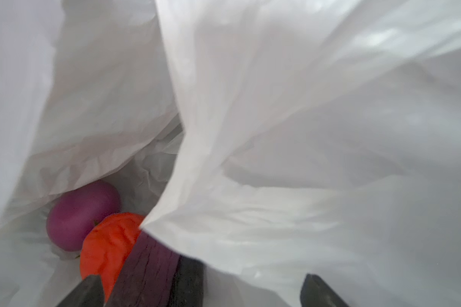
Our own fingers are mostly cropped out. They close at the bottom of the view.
**Question:** camera to the round purple vegetable at pixel 81,215 distance pls
a. 26.1 centimetres
b. 122.8 centimetres
c. 12.1 centimetres
d. 56.7 centimetres
**Answer:** a

**Question:** Work out how far the gripper fingertips are from the orange-red round vegetable at pixel 108,251.
a. 15.8 centimetres
b. 9.5 centimetres
**Answer:** a

**Question:** is the round purple vegetable at pixel 81,215 more right than the gripper fingers
a. Yes
b. No
**Answer:** b

